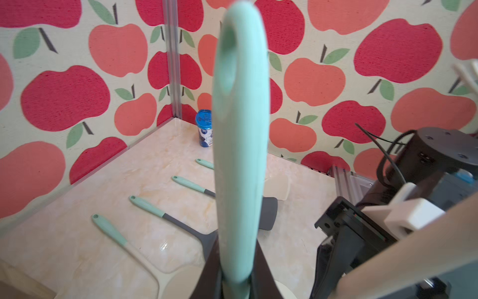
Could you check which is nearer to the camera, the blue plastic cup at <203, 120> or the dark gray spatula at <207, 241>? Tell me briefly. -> The dark gray spatula.
